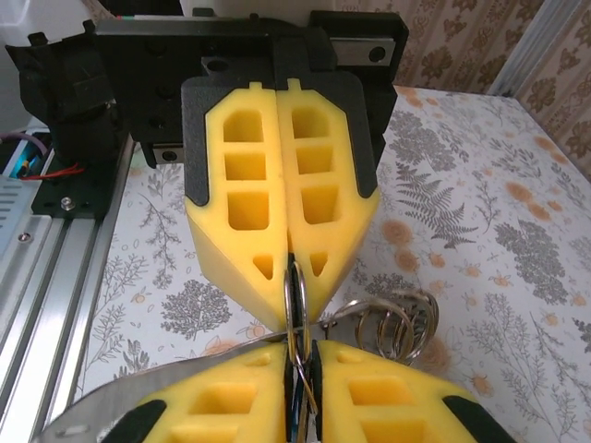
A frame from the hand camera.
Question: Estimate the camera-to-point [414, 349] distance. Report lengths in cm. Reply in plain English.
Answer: Looks like 33.1 cm.

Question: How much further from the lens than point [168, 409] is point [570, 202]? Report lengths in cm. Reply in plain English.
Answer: 48.3 cm behind.

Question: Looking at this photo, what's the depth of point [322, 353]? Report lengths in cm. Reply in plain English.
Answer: The camera is 8.0 cm from point [322, 353].

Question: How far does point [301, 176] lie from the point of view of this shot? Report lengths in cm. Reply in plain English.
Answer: Roughly 9.6 cm.

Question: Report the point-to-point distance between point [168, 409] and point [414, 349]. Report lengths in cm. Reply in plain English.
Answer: About 31.2 cm, straight-line.

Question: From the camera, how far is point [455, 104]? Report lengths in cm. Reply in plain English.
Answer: Depth: 68.0 cm.

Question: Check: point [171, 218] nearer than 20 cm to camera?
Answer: Nope.

